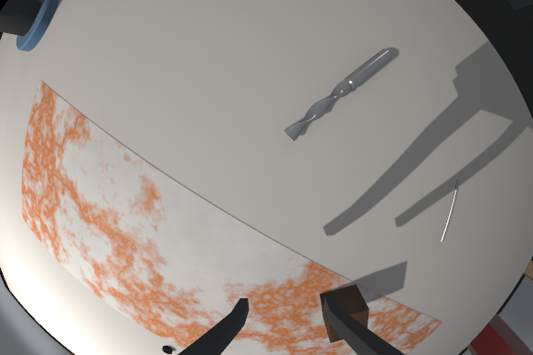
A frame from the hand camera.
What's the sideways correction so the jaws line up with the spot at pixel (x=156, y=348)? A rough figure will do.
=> 18 centimeters left.
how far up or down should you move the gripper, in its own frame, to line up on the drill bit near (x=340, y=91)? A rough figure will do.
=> 14 centimeters up.
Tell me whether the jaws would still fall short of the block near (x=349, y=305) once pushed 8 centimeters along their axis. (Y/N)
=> N.
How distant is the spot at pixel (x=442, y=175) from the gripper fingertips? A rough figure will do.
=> 18 centimeters.
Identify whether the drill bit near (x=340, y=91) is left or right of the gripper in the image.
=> Right.
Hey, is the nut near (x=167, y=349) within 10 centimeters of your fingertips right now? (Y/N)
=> N.
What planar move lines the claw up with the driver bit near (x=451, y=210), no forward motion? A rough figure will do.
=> 17 centimeters right; 6 centimeters up.
